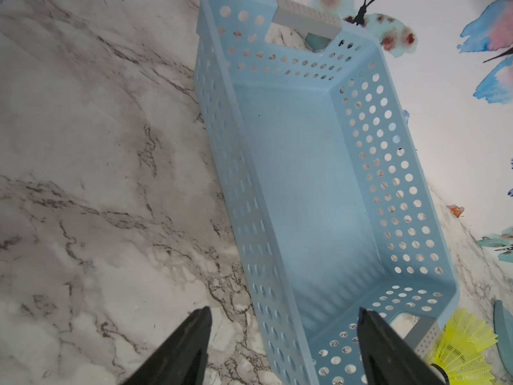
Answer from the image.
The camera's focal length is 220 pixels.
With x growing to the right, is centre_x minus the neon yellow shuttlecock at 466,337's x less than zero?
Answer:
yes
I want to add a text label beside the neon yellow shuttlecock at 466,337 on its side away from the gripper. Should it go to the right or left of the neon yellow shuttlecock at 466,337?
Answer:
right
